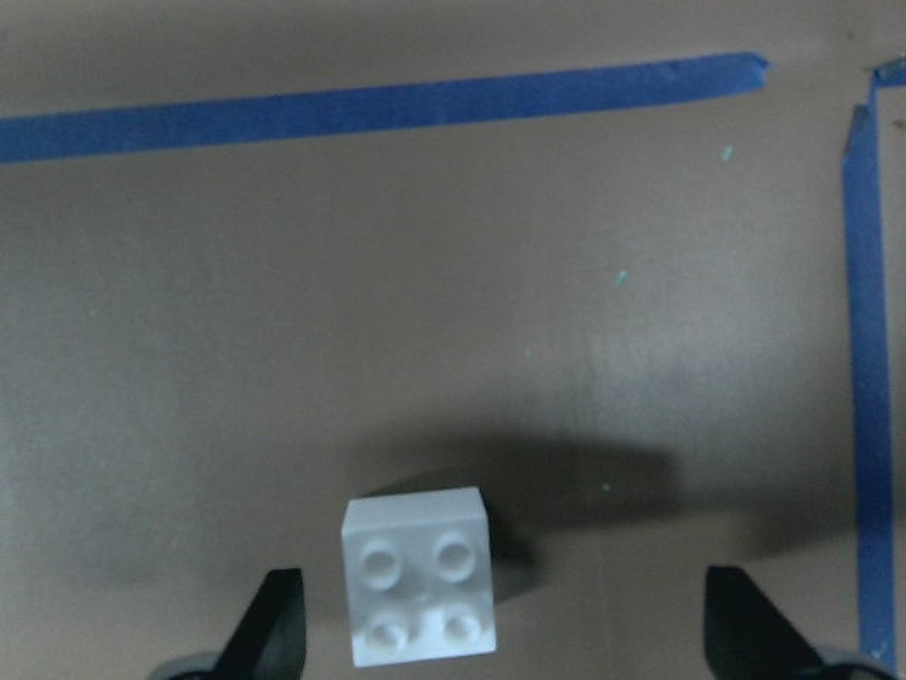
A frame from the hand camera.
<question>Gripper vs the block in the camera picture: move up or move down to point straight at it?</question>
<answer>up</answer>
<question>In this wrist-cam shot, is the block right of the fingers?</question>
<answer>no</answer>
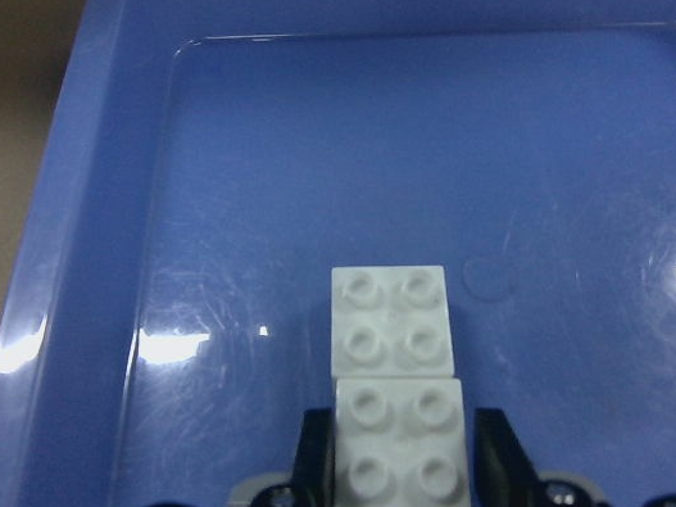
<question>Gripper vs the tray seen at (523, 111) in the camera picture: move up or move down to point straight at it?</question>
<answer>up</answer>
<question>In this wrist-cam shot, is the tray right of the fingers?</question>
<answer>yes</answer>
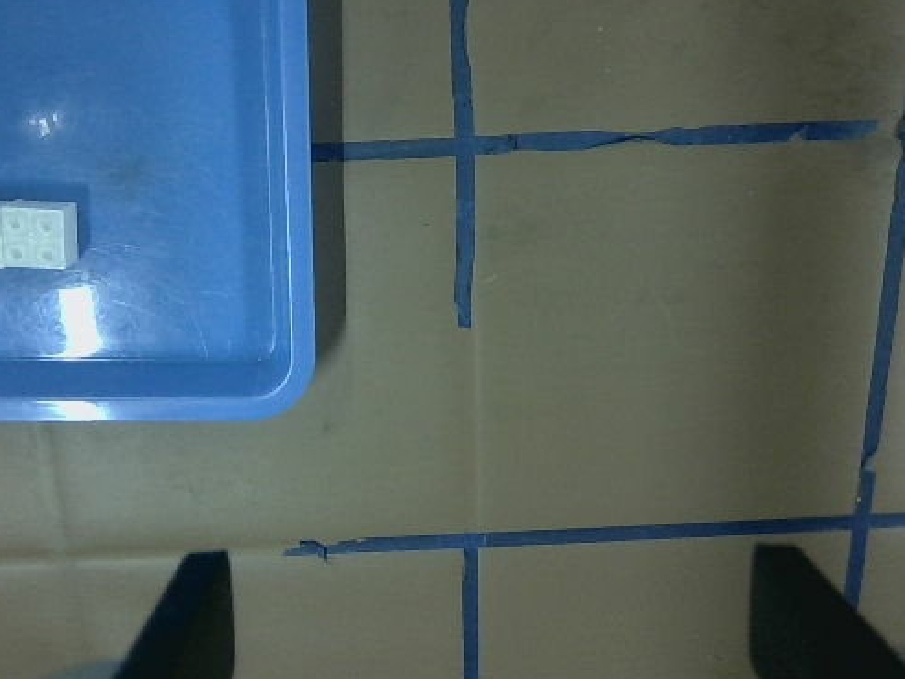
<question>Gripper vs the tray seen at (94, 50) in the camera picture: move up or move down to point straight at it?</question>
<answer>up</answer>
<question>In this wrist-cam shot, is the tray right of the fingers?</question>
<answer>no</answer>
